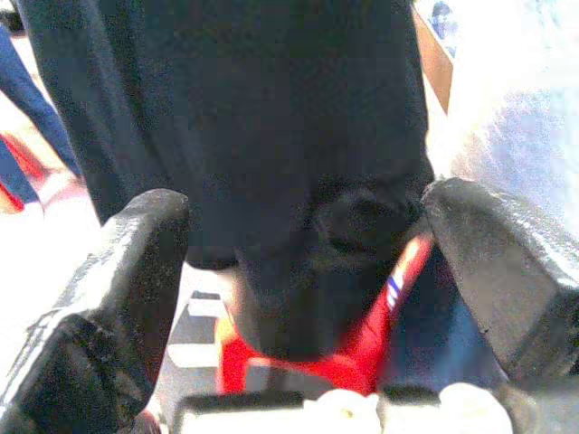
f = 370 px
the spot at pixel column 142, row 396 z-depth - 6.7 centimeters.
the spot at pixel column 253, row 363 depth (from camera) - 53.0 centimeters.
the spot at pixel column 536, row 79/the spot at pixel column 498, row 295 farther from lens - The spot at pixel column 536, row 79.
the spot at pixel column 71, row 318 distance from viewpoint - 5.3 centimeters.
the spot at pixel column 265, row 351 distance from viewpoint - 46.6 centimeters.
